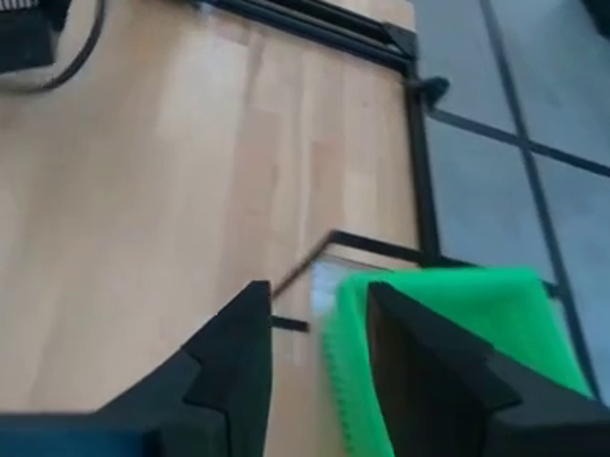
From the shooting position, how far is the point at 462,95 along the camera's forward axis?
210.7 centimetres

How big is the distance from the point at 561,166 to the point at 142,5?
1.872 metres

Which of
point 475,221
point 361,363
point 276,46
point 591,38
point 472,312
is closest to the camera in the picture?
point 361,363

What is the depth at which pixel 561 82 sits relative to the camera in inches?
96.47

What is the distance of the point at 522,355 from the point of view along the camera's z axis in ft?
1.264

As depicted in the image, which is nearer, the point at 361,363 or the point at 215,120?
the point at 361,363

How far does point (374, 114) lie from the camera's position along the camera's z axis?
0.733m

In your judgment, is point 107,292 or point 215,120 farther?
point 215,120

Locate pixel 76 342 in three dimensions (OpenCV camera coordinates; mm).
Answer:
(-196, 98, 427)

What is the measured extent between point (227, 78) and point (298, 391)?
394 millimetres

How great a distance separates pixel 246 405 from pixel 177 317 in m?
0.426

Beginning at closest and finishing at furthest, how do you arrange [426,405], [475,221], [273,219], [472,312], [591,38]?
[426,405], [472,312], [273,219], [475,221], [591,38]

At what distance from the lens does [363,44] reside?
2.549 feet

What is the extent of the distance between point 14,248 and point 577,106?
251.8 centimetres

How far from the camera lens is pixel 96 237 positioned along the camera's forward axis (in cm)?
48.0

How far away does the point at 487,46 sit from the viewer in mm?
2373

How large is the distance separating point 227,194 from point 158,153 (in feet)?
0.291

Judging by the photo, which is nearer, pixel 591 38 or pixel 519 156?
pixel 519 156

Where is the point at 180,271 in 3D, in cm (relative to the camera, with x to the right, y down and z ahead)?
(-12.3, 4.3, 49.8)

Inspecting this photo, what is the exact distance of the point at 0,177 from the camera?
46.8 cm

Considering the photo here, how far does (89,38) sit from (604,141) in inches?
92.85

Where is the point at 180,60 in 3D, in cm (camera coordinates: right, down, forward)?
(-15.7, -21.1, 63.0)

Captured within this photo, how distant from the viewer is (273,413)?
0.467 meters
